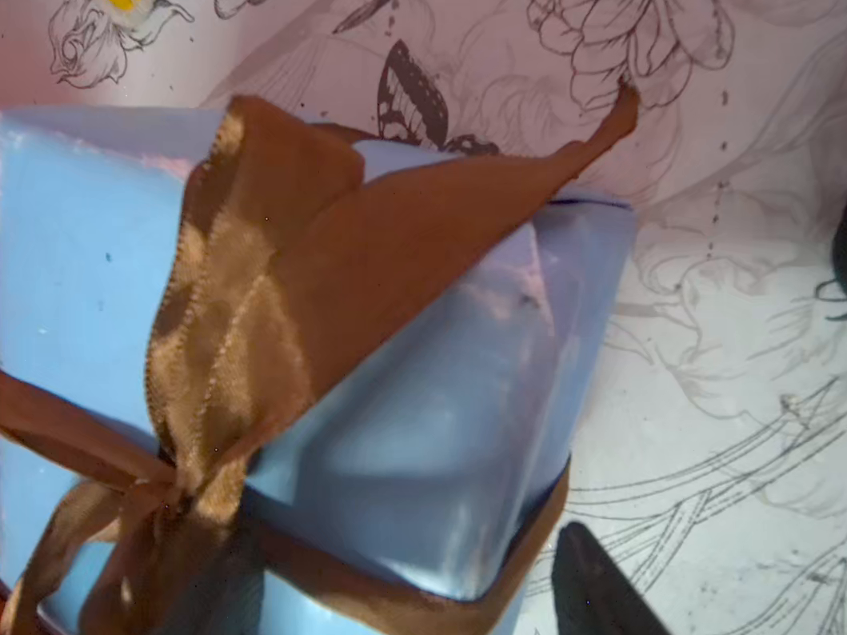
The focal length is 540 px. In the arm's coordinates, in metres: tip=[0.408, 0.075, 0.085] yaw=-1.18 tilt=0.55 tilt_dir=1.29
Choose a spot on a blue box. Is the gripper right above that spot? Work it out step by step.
Blue box: pixel (400, 499)
Where the gripper would land: (409, 559)
Gap right in the image ≈ 0.002 m
Gap up in the image ≈ 0.015 m
Image right, in the arm's axes = (cos(yaw), sin(yaw)) = (cos(-1.18), sin(-1.18)) = (0.381, -0.925)
Image up, in the arm's axes = (-sin(yaw), cos(yaw)) = (0.925, 0.381)
Move = gap right × image right + gap up × image up = 0.002 × (0.381, -0.925) + 0.015 × (0.925, 0.381) = (0.015, 0.004) m
Target = tip + move = (0.408, 0.075) + (0.015, 0.004) = (0.423, 0.079) m
Length of the move = √(0.015² + 0.004²) = 0.016 m
Lined up (within 0.02 m)? 0.016 < 0.02, so yes
